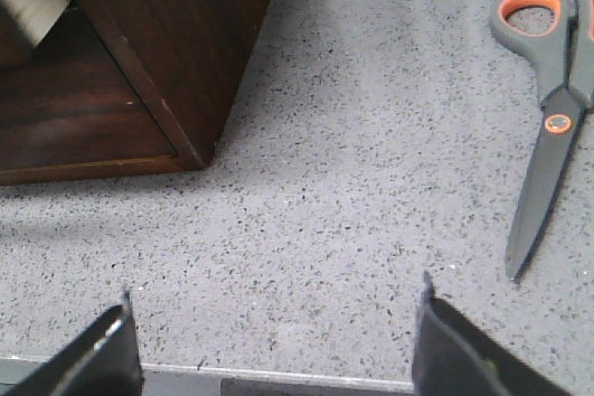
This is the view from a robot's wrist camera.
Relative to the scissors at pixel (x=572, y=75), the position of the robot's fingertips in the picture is lower.
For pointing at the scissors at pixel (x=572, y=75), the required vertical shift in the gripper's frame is up.
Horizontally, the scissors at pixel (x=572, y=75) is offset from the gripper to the right.
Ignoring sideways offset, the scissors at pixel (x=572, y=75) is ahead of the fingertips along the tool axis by 17 cm.
